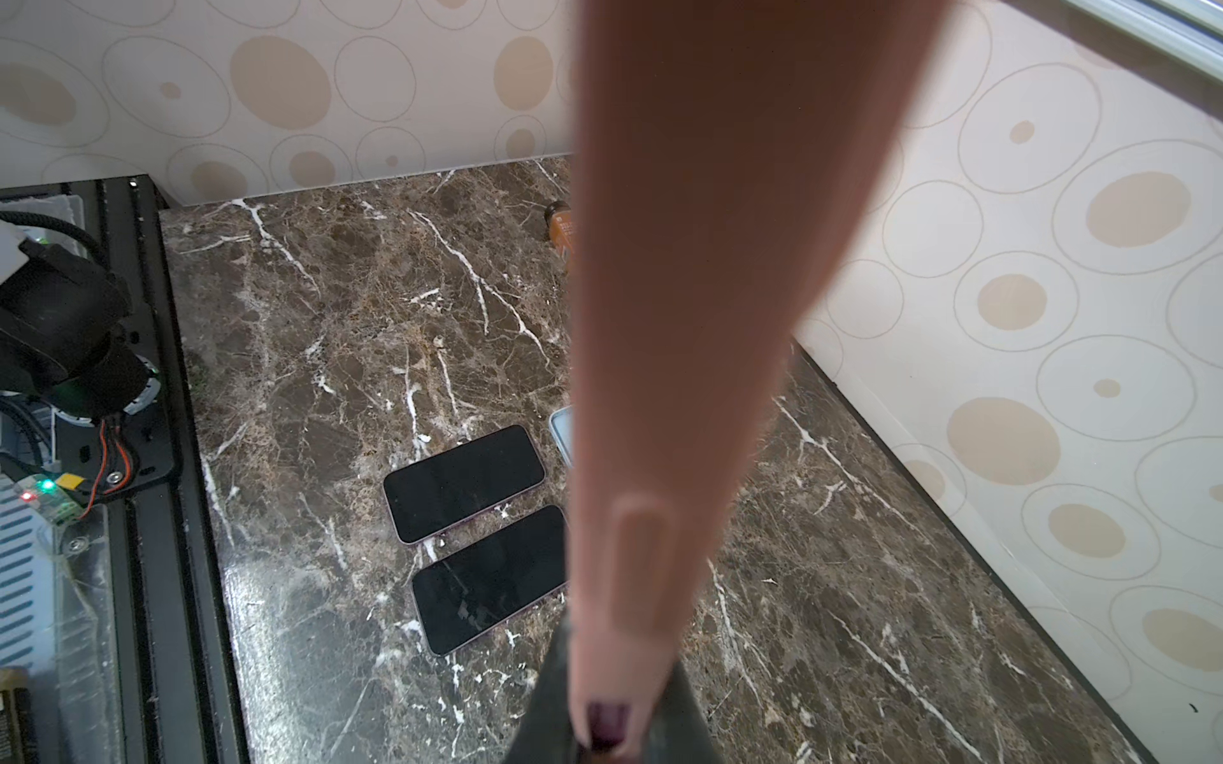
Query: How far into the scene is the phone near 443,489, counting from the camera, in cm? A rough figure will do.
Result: 42 centimeters.
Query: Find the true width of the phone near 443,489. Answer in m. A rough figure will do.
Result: 0.07 meters.
